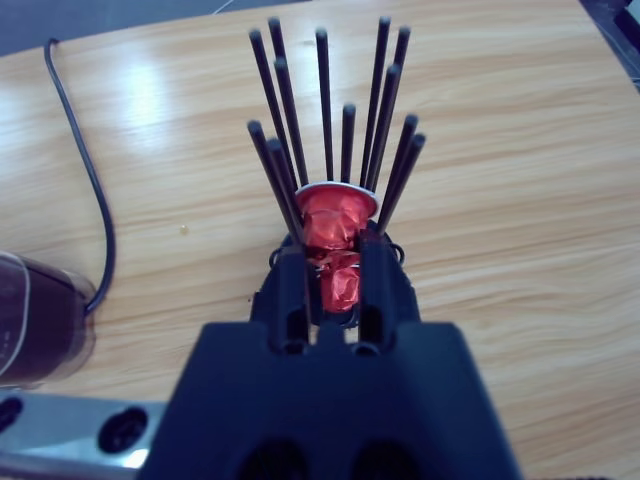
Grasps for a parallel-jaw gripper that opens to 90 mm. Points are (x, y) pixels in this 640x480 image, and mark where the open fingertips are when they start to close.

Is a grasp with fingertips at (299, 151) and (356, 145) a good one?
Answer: No

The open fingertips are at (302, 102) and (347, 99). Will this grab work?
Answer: Yes

